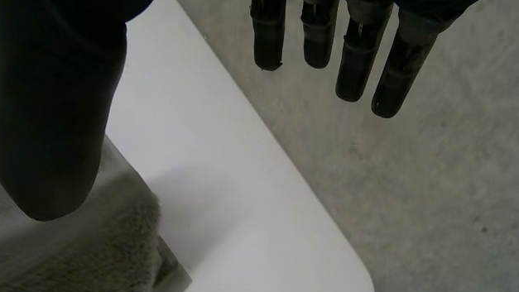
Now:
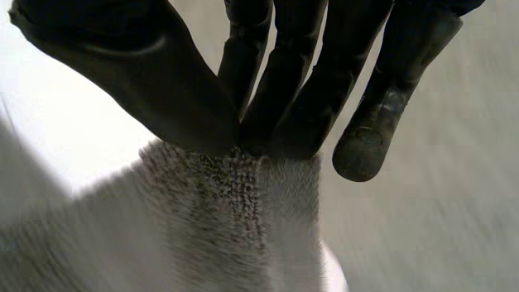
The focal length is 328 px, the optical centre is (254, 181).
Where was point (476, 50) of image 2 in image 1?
out of view
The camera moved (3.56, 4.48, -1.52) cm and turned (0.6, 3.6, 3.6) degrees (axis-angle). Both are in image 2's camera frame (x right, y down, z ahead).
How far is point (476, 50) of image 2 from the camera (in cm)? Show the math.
Match in image 1: out of view, so can't triangulate
Estimated depth ≈ 43.2 cm
